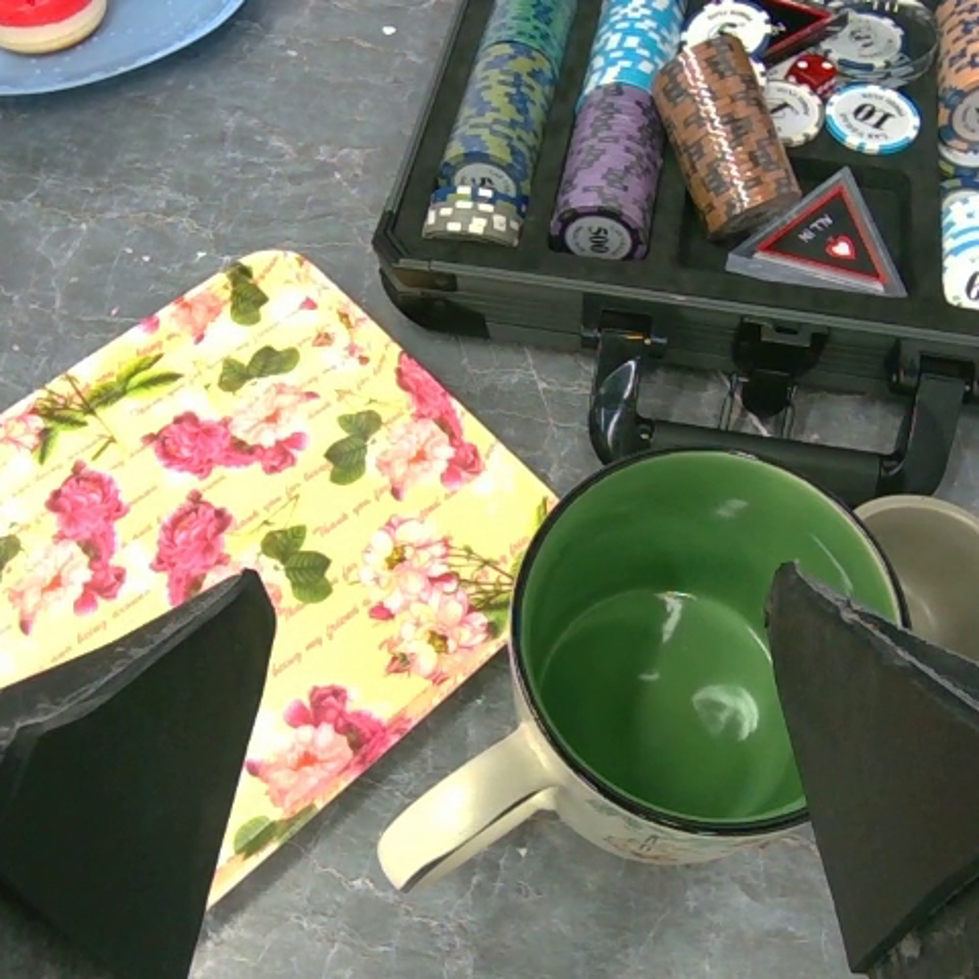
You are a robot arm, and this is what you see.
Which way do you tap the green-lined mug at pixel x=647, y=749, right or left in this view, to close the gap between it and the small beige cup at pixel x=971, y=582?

right

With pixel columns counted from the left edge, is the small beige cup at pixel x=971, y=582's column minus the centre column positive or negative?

positive

